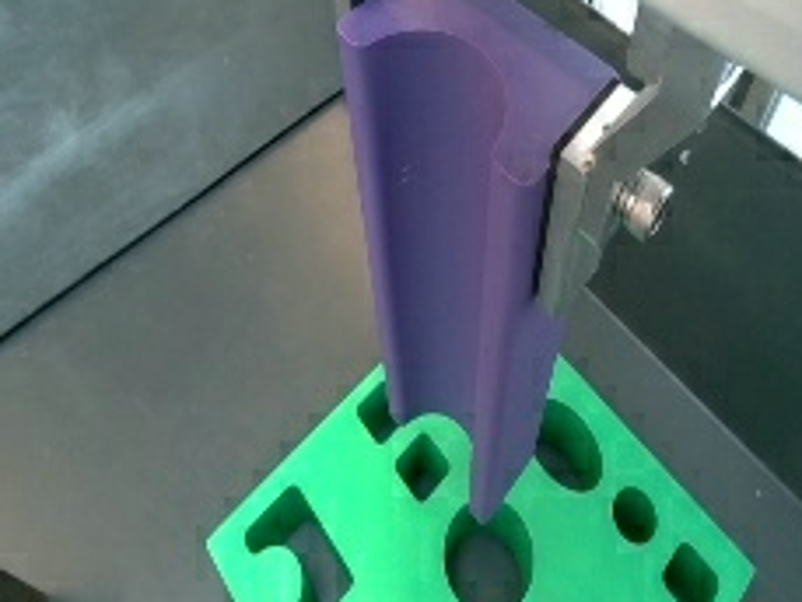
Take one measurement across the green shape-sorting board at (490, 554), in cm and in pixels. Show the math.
Physical span ~ 31.0 cm
Opposite edges: (211, 554), (740, 554)
Apparent span = 740 - 211 = 529 px
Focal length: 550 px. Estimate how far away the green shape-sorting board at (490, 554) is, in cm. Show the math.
Depth = focal length * physical span / apparent span = 550 * 31.0 / 529 = 32.2 cm
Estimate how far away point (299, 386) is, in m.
0.422
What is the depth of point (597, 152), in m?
0.103
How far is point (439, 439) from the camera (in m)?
0.350
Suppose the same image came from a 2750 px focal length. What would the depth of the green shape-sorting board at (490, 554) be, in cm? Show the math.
Depth = focal length * physical span / apparent span = 2750 * 31.0 / 529 = 161.2 cm
